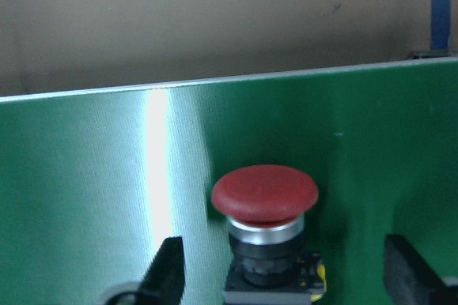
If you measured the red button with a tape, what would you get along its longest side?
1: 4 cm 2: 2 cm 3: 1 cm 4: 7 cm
1
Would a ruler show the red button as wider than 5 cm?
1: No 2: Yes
1
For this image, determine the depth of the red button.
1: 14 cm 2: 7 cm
1
